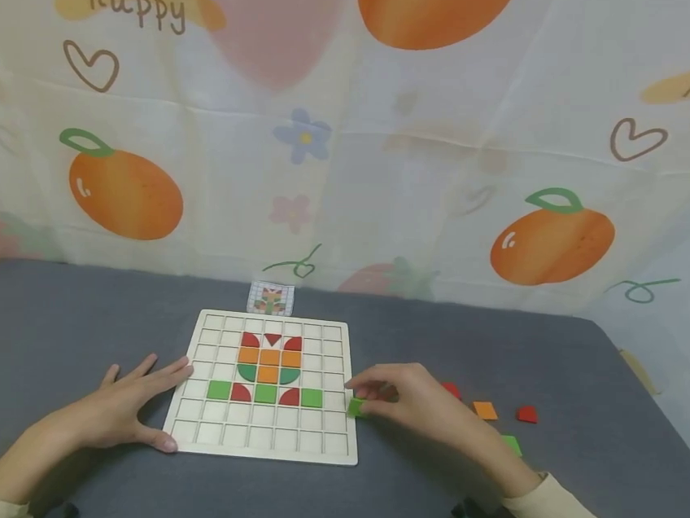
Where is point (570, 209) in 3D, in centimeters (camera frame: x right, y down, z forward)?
(29.7, -7.2, 56.9)

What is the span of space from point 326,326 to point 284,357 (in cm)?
9.1

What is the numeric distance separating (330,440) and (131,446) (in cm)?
22.2

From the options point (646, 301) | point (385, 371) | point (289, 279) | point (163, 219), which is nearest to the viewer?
point (385, 371)

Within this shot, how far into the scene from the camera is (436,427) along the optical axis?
39.2 cm

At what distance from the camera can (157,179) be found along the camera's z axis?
0.495m

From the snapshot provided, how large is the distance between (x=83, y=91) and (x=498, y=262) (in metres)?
0.612

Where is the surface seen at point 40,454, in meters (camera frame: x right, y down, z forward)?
(-0.259, 0.186, 0.301)

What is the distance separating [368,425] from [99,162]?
0.498 m

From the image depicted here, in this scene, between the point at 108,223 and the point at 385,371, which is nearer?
the point at 385,371

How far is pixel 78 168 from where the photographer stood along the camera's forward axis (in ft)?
1.583

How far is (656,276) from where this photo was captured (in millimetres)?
747

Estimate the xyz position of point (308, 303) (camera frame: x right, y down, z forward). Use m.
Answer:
(-0.059, 0.079, 0.629)

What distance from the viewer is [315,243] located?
1.923 ft

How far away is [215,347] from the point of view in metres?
0.522

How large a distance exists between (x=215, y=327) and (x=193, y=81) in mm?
352

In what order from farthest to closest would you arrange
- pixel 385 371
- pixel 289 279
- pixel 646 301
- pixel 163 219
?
pixel 646 301 > pixel 289 279 > pixel 163 219 > pixel 385 371

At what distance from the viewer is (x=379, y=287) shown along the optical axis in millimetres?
670

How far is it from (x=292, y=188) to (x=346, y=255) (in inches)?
6.30

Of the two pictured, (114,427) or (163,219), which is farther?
(163,219)

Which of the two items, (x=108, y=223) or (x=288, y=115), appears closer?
(x=288, y=115)

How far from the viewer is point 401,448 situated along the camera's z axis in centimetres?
46.6

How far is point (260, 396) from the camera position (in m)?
0.477
